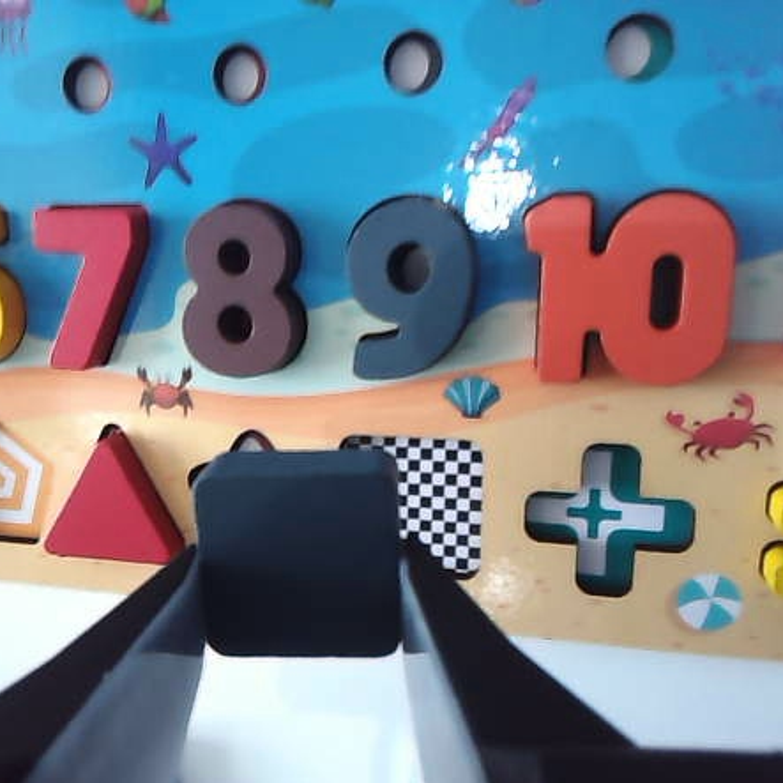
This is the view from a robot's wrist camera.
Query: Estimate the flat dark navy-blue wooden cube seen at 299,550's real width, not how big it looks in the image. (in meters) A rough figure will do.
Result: 0.03 m
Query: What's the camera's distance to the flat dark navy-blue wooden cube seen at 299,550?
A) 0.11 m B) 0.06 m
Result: A)
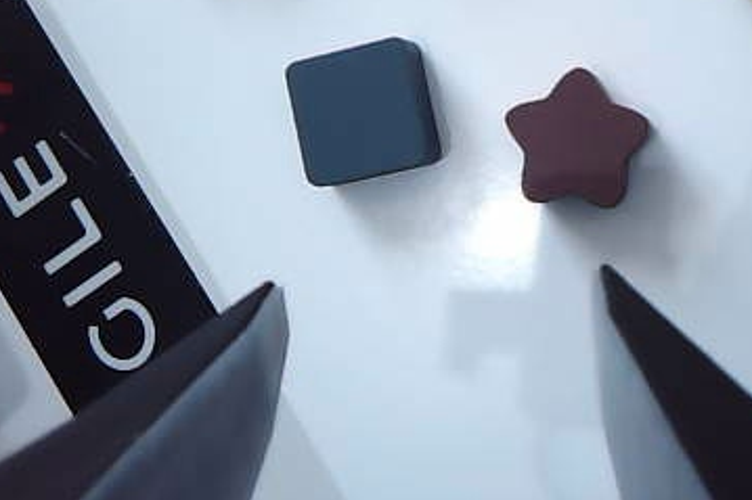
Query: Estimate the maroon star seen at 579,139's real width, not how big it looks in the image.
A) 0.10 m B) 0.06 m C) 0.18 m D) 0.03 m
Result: D)
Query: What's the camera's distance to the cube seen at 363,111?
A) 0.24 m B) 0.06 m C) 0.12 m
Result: A)
